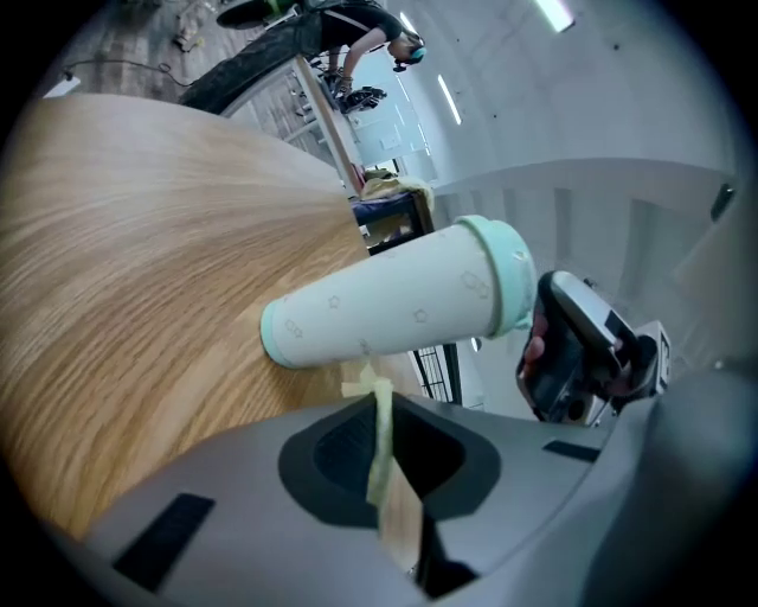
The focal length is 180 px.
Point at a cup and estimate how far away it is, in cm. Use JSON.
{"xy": [391, 311], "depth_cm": 9.9}
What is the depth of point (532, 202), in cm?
242.2
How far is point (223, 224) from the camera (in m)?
0.107
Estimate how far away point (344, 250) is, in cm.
37.0
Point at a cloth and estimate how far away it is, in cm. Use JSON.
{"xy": [403, 186], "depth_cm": 61.4}
